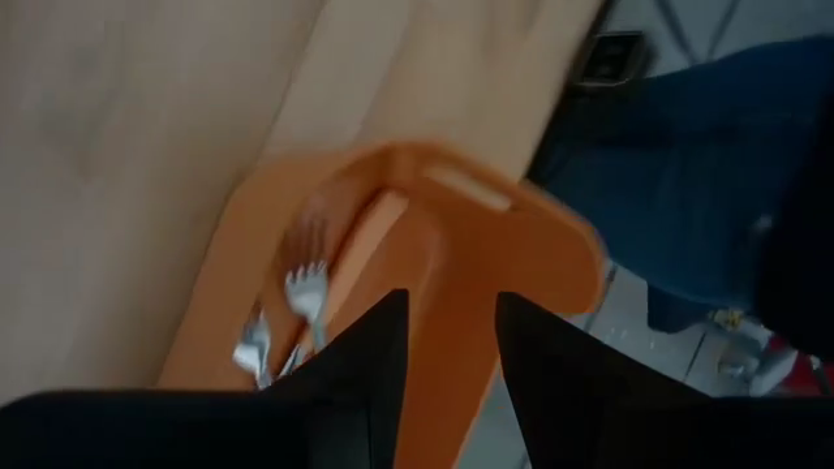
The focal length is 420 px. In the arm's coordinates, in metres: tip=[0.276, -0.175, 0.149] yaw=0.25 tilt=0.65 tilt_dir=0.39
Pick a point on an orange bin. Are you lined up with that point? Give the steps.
Orange bin: at (445, 232)
Going straight down, the gripper lands at: (265, 213)
Offset right in the picture ≈ 0.121 m
Offset up in the picture ≈ -0.028 m
Picture right, in the arm's axes = (cos(yaw), sin(yaw)) = (cos(0.25), sin(0.25)) = (0.969, 0.247)
Picture up, in the arm's axes = (-sin(yaw), cos(yaw)) = (-0.247, 0.969)
Move = offset right × picture right + offset up × picture up = 0.121 × (0.969, 0.247) + (-0.028) × (-0.247, 0.969) = (0.124, 0.003) m
Goal = tip + move = (0.276, -0.175) + (0.124, 0.003) = (0.400, -0.172) m
Length of the move = √(0.124² + 0.003²) = 0.124 m
Lined up (within 0.02 m)? 0.124 ≥ 0.02, so no
